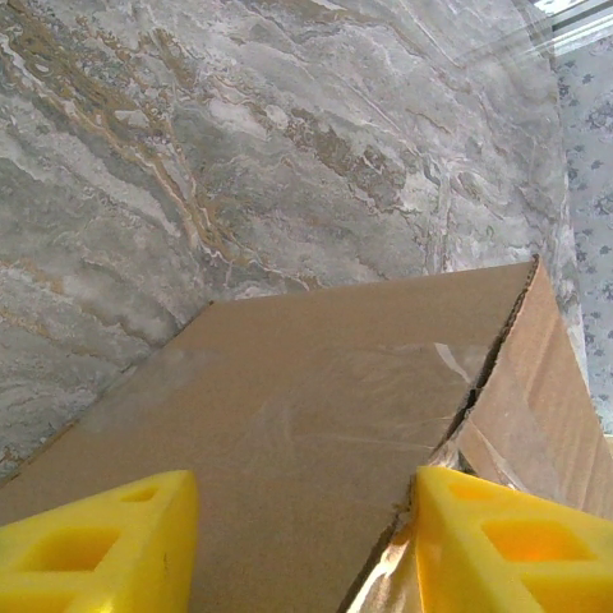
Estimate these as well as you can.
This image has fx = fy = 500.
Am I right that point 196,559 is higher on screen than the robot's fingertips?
no

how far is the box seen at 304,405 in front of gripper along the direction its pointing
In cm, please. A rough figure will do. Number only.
4

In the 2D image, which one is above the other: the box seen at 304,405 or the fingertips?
the box seen at 304,405

